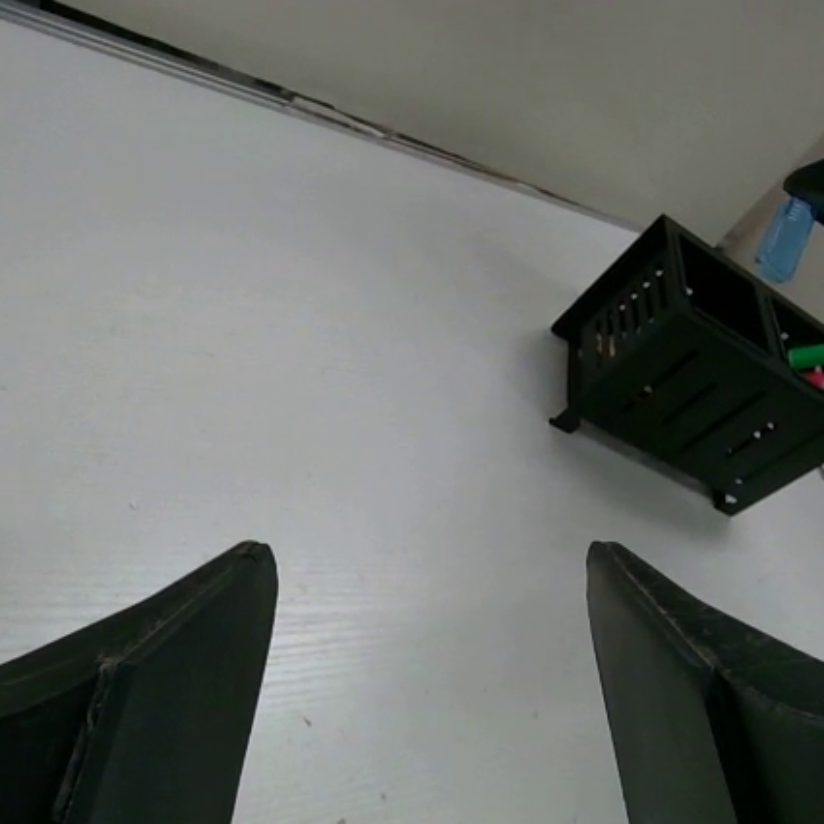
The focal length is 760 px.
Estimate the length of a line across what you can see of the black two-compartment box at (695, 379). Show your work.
True size ~ 21.4 cm
Opposite edges: (579, 299), (820, 465)
Size in pixels = sqrt((820 - 579)**2 + (465 - 299)**2) = 293 px
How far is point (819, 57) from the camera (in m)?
0.710
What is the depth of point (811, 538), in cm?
67.0
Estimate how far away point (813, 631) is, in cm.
60.0
